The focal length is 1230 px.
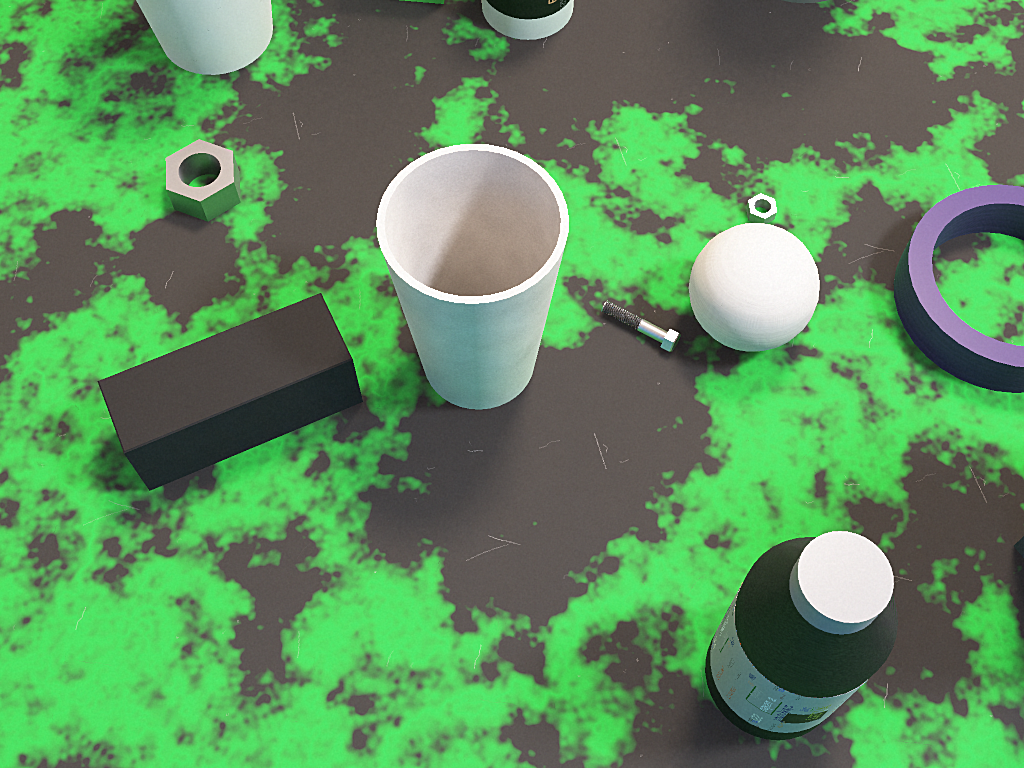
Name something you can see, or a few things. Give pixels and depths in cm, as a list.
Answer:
- bottle (802, 634): 39.9 cm
- cup (473, 250): 53.0 cm

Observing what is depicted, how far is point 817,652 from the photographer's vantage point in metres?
0.40

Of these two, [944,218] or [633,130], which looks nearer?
[944,218]

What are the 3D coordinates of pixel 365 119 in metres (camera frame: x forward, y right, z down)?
(0.624, -0.074, -0.134)

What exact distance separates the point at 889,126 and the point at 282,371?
0.33m

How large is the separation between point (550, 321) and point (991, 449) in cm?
20.3

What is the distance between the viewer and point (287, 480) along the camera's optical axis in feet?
1.75

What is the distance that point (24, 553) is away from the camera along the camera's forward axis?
1.704 feet

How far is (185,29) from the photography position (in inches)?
23.71

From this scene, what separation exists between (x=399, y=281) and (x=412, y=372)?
0.11 metres

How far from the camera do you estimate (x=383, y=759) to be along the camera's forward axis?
48.1 centimetres

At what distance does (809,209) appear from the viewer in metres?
0.60

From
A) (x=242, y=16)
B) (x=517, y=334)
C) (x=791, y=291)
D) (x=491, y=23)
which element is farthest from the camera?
(x=491, y=23)

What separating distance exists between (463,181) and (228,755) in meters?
0.24

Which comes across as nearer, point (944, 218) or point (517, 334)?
point (517, 334)

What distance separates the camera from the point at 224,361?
0.51 m

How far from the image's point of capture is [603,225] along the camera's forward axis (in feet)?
1.95

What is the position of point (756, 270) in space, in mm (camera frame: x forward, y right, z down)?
(519, 103, -48)
